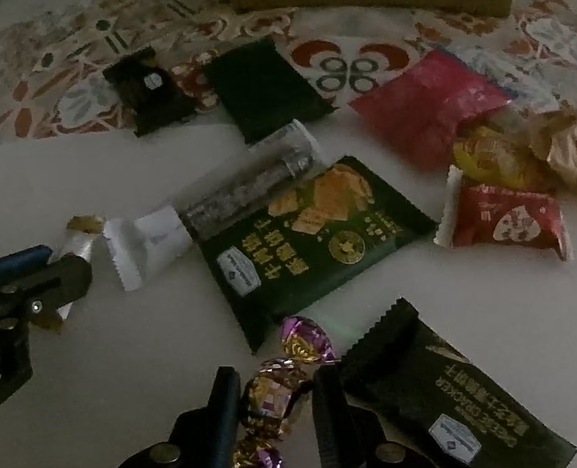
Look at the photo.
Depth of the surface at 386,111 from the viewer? 18.4 cm
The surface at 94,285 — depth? 16.5 cm
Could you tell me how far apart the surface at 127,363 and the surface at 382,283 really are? 10.6 cm
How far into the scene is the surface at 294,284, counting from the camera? 14.3 cm
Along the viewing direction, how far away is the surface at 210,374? 13.9 cm
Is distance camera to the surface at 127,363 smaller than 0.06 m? no
